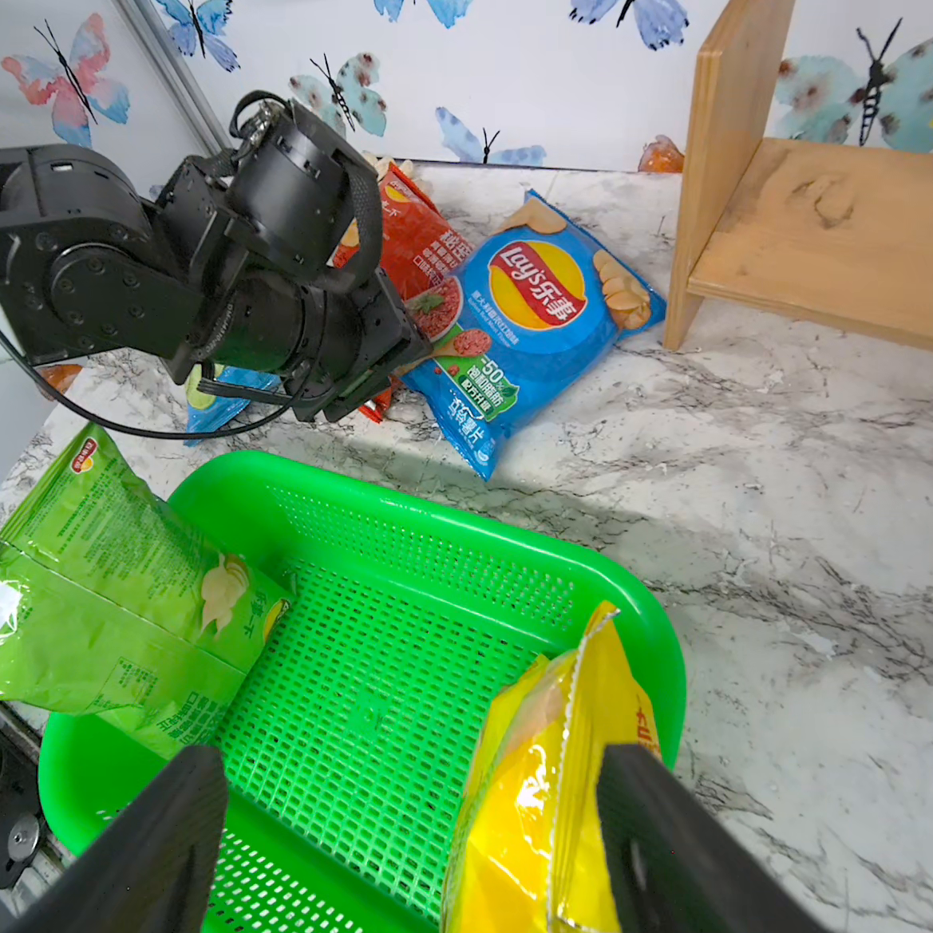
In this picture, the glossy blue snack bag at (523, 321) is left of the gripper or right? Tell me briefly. Going by the photo, right.
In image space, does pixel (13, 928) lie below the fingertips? Yes.
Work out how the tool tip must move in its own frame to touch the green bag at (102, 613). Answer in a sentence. Go 180 mm to the left, 125 mm down and 190 mm forward.
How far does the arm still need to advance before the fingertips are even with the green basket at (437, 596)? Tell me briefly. 272 mm more.
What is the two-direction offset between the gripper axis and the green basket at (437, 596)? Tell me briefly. Go 29 mm to the right and 177 mm down.
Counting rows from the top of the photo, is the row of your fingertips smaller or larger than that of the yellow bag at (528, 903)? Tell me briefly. The row number is smaller for the fingertips.
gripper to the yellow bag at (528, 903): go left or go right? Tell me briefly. My answer: right.
